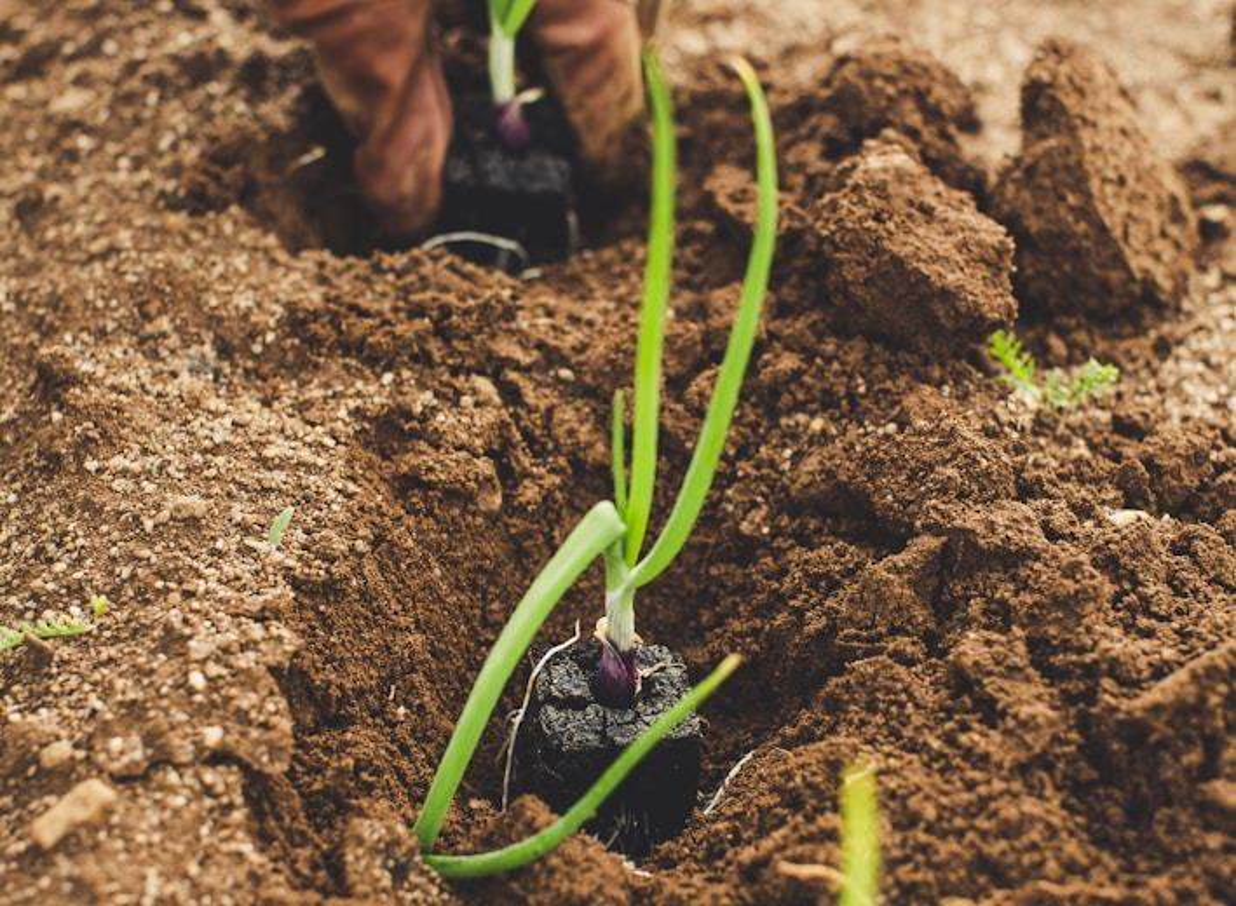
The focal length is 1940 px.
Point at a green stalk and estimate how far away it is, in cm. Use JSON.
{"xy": [733, 347], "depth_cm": 39.8}
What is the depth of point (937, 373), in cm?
51.5
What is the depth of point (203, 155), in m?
0.583
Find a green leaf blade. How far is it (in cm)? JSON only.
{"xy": [651, 309], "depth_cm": 40.0}
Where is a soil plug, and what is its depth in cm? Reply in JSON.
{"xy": [600, 741], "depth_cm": 45.2}
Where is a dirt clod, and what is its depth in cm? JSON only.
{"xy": [1090, 194], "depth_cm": 54.2}
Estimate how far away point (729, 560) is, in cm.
51.3
